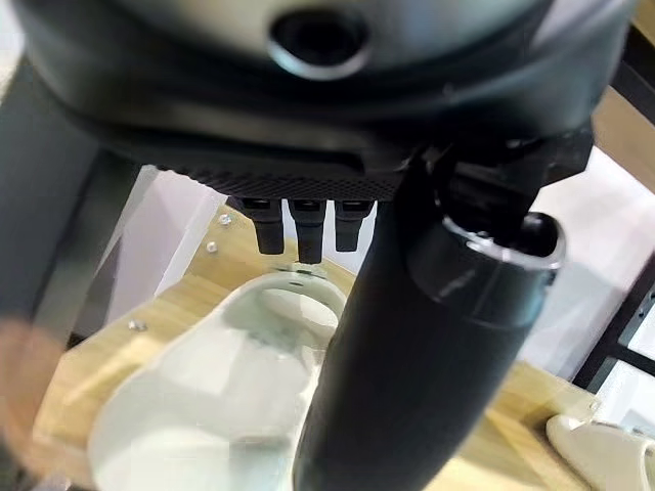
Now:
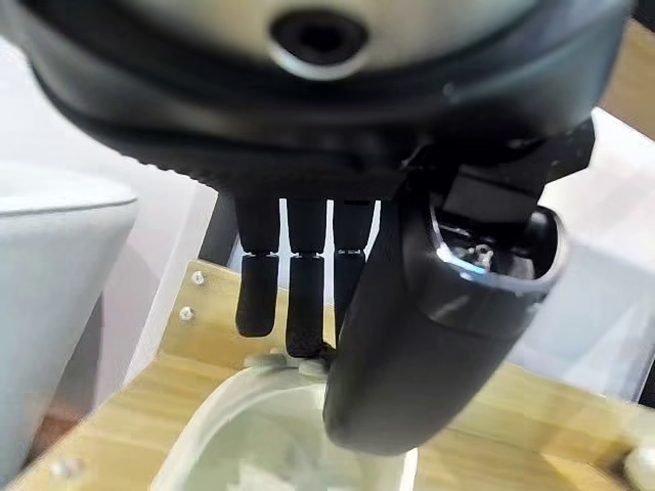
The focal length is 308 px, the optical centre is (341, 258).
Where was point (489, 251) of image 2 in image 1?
on the gripper
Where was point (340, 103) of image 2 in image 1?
on the gripper
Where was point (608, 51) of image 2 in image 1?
on the gripper
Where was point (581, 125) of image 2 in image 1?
on the gripper
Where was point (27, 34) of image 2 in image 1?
on the gripper
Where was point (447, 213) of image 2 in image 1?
on the gripper
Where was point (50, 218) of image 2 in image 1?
hidden
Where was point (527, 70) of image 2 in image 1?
on the gripper
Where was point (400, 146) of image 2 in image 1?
on the gripper
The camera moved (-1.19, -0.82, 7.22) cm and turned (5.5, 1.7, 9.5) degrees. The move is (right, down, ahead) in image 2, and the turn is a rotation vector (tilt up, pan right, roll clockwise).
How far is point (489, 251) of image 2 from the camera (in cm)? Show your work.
In image 1: it moves with the camera, so can't triangulate
Depth by eye: about 5.9 cm
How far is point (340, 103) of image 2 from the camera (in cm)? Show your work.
In image 1: it moves with the camera, so can't triangulate
Depth by eye: about 4.9 cm
